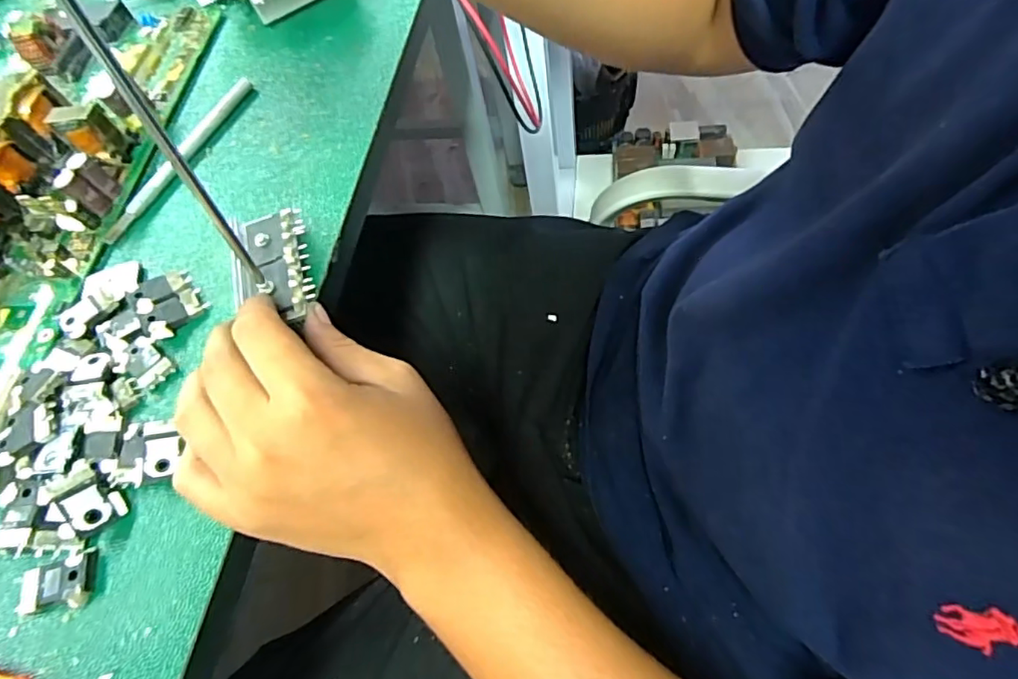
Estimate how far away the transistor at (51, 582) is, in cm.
22.3
